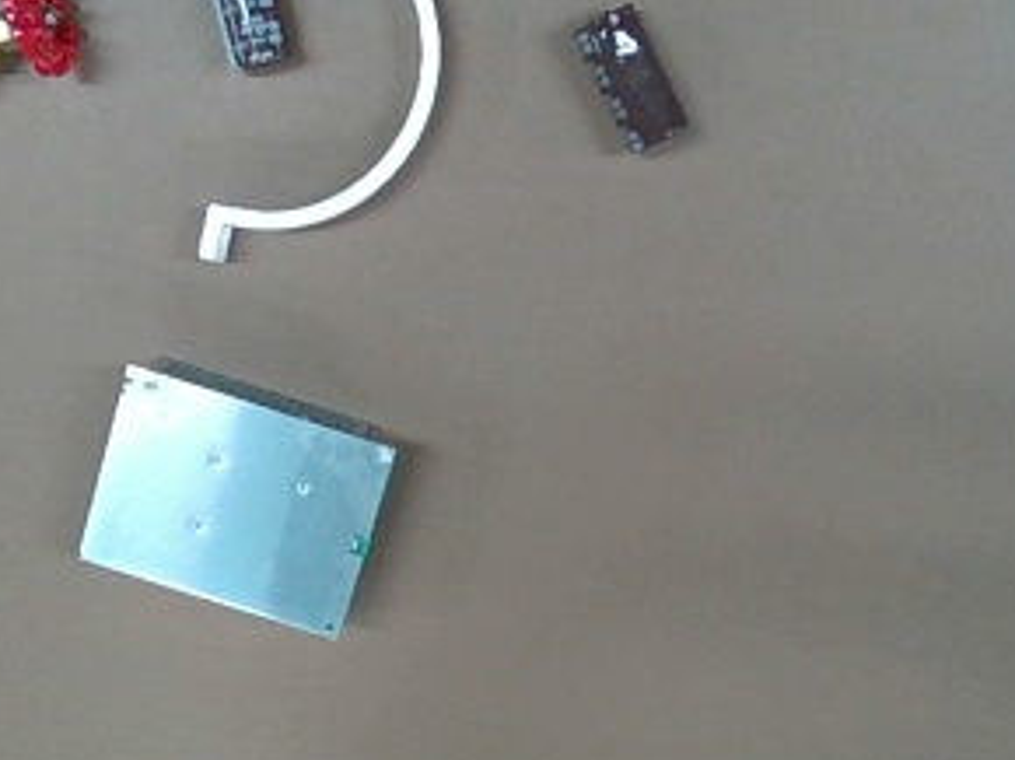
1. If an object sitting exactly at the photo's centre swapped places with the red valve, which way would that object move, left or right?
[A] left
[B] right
A
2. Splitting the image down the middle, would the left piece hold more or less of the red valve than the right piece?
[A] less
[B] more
B
